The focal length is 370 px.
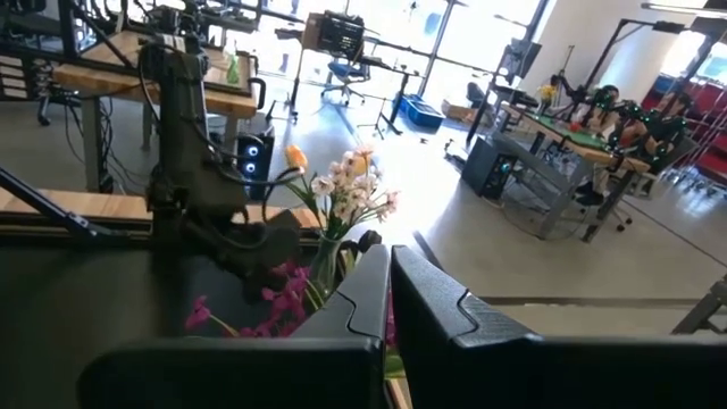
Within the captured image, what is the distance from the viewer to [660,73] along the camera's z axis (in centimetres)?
379.2

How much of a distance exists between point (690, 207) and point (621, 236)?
2.281 meters

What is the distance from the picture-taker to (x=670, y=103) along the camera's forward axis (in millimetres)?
3248

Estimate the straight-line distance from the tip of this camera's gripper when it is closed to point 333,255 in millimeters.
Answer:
617

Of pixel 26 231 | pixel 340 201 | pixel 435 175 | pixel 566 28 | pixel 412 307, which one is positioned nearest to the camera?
pixel 412 307

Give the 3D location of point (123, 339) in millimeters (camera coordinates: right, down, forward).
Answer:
(-372, 216, 574)

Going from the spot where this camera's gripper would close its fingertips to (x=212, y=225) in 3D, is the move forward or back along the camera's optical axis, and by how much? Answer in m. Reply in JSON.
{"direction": "forward", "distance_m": 0.338}

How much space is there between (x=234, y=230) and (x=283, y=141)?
3252mm

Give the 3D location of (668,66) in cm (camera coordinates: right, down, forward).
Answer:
(317.1, -138.7, 375.6)

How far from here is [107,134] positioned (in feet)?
5.559

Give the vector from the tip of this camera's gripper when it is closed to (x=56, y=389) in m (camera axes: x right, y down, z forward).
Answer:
(-0.417, 0.233, 0.380)

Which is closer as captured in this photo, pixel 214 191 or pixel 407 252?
pixel 407 252

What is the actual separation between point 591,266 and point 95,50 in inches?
145.49

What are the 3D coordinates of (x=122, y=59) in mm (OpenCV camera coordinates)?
(-1034, -615, 1588)

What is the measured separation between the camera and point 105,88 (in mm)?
1497

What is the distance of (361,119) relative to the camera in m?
4.911

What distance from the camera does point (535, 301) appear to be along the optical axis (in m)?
2.455

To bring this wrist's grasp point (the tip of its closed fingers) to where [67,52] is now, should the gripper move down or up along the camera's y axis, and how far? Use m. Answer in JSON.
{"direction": "up", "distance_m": 0.648}

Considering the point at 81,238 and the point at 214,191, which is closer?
the point at 214,191

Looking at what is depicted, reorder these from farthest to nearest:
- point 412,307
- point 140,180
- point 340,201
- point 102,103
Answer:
point 140,180 → point 102,103 → point 340,201 → point 412,307

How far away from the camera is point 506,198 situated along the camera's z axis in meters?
3.814

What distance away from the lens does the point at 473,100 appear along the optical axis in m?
5.489

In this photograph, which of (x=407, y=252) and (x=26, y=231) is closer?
(x=407, y=252)

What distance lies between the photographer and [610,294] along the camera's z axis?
2.776 meters

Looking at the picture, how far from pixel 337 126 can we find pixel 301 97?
2.945ft

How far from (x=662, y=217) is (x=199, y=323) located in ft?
18.531

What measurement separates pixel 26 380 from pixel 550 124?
3.783 metres
